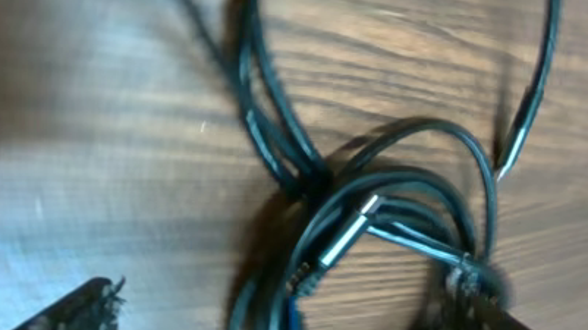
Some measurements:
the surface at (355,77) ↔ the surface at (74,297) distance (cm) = 11.3
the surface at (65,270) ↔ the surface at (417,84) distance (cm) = 13.3
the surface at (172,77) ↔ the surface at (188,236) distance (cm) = 5.1
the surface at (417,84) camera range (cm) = 17.8
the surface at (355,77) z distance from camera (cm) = 16.3
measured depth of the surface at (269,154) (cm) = 15.5
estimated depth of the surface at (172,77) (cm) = 13.3
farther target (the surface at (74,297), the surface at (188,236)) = surface at (188,236)
